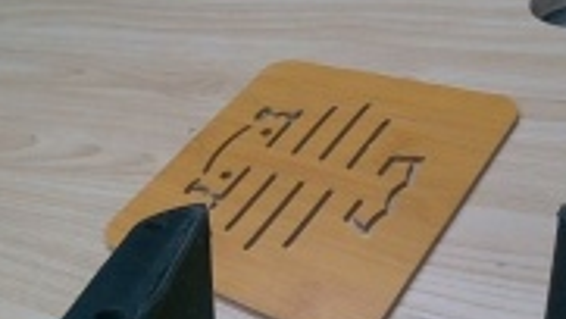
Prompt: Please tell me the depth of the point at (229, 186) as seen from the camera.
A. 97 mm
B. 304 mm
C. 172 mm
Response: B

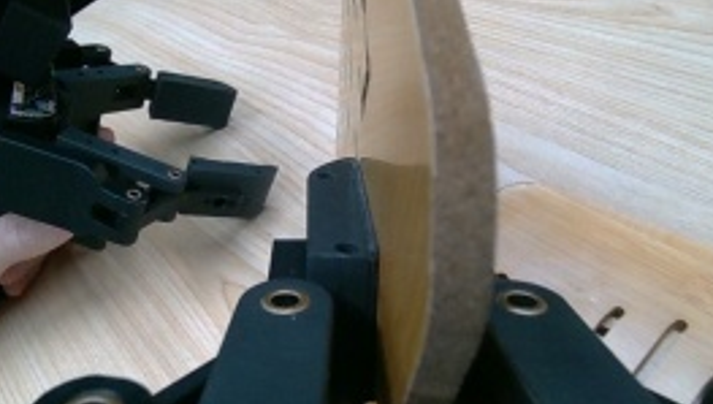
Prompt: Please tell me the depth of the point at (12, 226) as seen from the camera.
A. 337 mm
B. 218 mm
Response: B

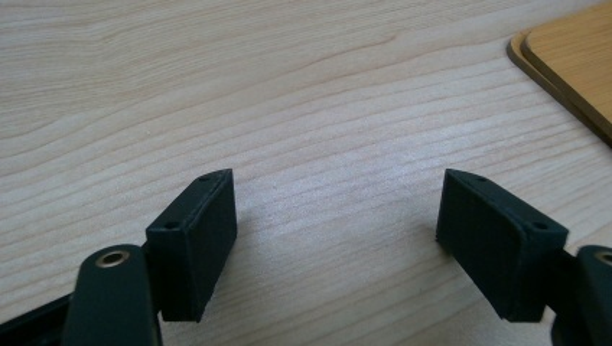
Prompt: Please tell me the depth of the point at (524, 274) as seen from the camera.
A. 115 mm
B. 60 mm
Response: B

